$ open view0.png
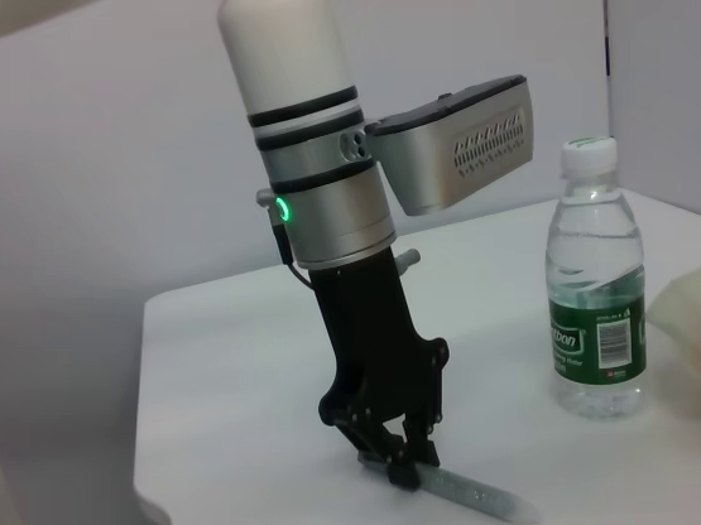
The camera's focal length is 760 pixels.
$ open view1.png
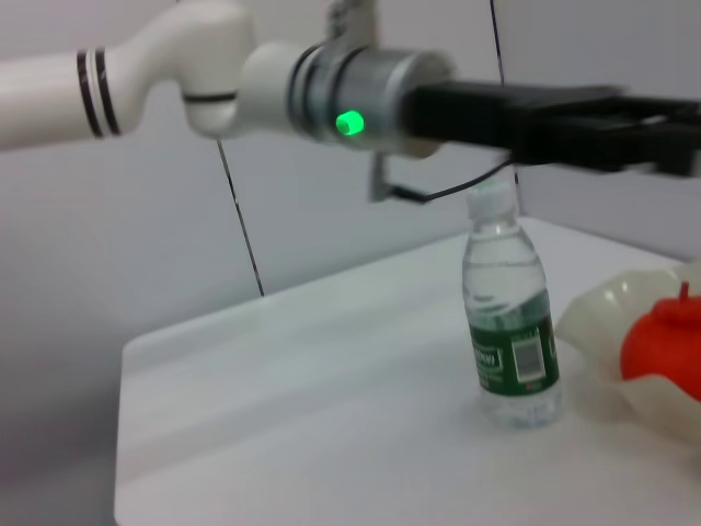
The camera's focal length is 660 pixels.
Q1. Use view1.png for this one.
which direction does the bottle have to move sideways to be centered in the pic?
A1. left

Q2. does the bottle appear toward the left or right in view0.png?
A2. right

